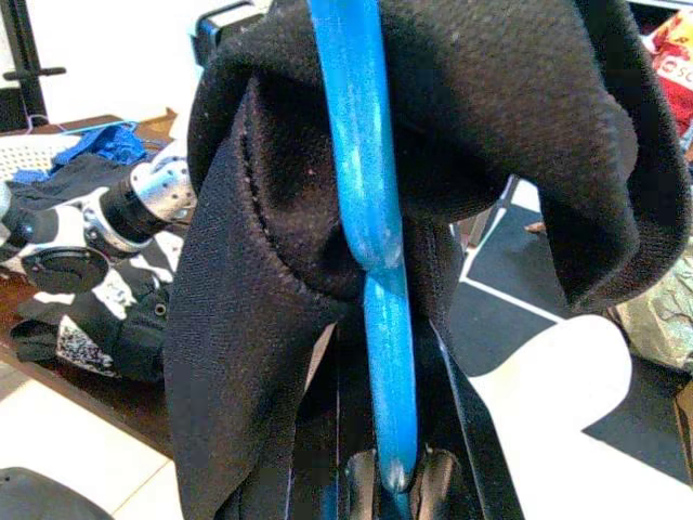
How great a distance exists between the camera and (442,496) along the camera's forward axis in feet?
0.20

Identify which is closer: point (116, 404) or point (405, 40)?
point (405, 40)

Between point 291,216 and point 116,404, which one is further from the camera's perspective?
point 116,404

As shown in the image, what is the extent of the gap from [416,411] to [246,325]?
0.097 ft

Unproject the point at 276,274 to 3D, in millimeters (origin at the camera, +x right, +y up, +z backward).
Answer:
(-10, -3, -63)

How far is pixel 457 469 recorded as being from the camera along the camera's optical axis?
0.198 feet

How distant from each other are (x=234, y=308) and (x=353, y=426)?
0.03 meters

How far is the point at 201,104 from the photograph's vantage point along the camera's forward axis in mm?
68

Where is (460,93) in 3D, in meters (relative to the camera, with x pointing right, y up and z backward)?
(0.015, 0.021, -0.056)

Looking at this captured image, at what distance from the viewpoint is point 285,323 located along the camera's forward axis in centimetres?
6.7

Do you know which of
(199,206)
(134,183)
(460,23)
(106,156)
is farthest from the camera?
(106,156)

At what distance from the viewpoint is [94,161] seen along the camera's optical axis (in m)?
0.80

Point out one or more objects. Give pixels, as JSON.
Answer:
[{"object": "blue hanger", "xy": [374, 272]}]

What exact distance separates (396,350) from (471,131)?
31 mm

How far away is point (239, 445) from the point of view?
0.09 metres

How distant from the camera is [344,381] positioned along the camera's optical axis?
72mm

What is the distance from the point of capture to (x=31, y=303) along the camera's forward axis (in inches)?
20.72

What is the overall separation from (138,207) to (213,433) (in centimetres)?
32.0
